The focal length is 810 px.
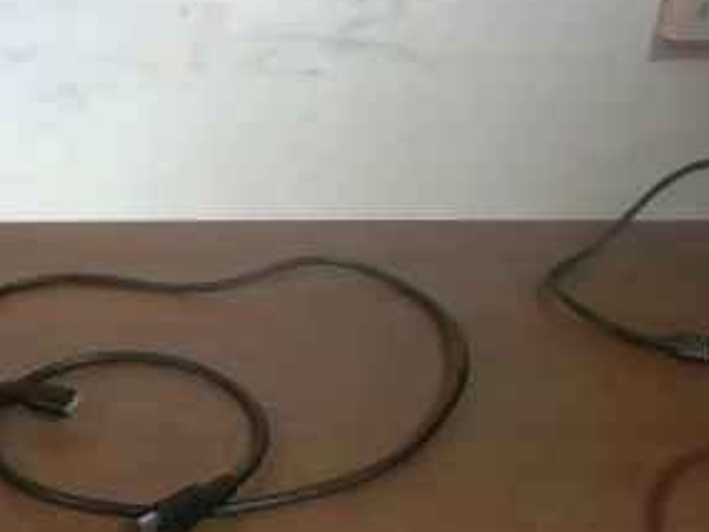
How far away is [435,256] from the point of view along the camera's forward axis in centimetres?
59.2

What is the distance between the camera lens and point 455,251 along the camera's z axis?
599mm

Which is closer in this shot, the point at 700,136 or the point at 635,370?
the point at 635,370

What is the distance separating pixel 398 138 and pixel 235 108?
121 millimetres

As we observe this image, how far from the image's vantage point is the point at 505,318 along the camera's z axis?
1.688 feet

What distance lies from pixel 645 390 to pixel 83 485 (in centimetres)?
29.9

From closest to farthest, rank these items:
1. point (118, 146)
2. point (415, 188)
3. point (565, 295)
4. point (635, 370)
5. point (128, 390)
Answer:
point (128, 390)
point (635, 370)
point (565, 295)
point (118, 146)
point (415, 188)

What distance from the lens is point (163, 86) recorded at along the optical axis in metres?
0.57

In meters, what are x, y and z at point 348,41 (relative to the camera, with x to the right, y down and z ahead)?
(-0.006, -0.155, 0.577)

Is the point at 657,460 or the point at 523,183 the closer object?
the point at 657,460

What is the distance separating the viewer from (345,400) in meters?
0.42

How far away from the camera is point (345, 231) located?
0.62 meters

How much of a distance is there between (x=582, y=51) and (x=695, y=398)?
0.27 metres

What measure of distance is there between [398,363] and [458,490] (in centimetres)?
10.7

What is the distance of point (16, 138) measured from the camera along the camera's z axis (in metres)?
0.57

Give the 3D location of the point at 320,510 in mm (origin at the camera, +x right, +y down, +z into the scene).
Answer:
(-15, 106, 346)

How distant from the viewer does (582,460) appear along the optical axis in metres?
0.39

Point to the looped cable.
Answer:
[183, 515]
